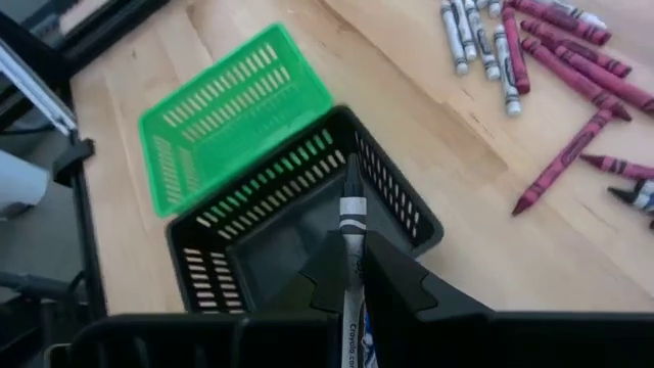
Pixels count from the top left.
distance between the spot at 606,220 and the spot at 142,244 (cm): 36
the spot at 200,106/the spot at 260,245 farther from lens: spot at 200,106
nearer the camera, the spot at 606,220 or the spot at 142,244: spot at 606,220
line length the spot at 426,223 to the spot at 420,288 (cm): 11
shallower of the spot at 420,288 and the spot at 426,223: spot at 420,288
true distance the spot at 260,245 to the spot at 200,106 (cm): 14
